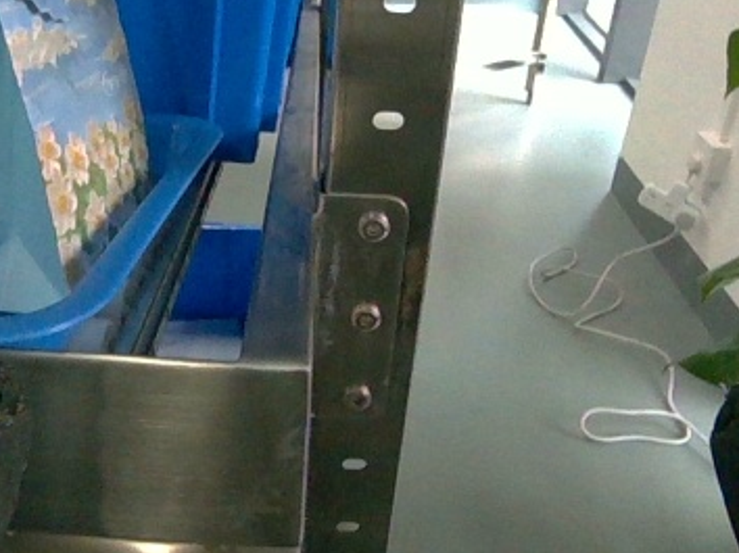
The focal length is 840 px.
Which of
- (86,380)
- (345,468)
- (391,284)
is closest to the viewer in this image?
(86,380)

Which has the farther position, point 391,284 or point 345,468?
point 345,468

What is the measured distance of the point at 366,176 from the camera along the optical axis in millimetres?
352

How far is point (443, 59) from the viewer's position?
326mm

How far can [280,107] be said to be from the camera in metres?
0.510

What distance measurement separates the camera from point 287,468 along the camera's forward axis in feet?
0.901

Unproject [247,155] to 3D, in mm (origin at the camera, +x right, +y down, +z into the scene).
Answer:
(-74, -73, 500)

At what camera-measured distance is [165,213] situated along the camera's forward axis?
323mm

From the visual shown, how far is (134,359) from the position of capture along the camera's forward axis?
0.250 m

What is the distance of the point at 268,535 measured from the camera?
28.9cm

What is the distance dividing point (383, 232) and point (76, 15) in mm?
157

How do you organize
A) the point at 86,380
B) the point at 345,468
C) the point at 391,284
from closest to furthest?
the point at 86,380, the point at 391,284, the point at 345,468

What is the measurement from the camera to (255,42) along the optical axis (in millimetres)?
465

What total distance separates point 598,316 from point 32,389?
62.32 inches

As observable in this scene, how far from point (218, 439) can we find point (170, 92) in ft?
0.881

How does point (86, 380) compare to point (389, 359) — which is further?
point (389, 359)

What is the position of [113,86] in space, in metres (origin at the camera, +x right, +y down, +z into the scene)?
(-0.113, -0.084, 0.358)

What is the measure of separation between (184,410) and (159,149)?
0.216m

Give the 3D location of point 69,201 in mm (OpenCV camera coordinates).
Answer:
(-108, -27, 294)

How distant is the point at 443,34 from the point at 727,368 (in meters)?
0.792

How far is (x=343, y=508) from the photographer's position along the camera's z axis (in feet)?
1.536

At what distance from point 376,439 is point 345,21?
0.218 m
